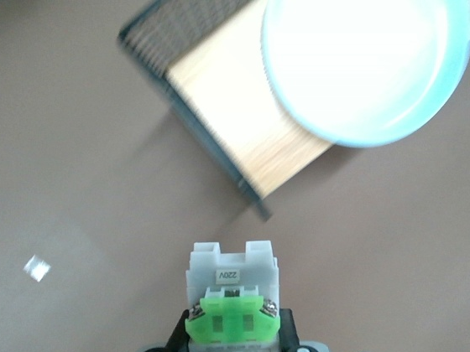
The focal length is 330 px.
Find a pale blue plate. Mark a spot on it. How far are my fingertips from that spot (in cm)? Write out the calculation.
Where the fingertips would meet: pixel (238, 327), depth: about 16.4 cm
Pale blue plate: pixel (361, 70), depth: about 30.3 cm
Ahead = object depth - fingertip depth = 30.3 - 16.4 = 13.9 cm
Right of the fingertips: about 10.6 cm
Down from the fingertips: about -18.8 cm
Total distance = sqrt(ahead^2 + right^2 + down^2) = sqrt(13.9^2 + 10.6^2 + (-18.8)^2) = 25.7 cm
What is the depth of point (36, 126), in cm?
44.0
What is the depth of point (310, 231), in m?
0.50
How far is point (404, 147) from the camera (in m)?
0.48
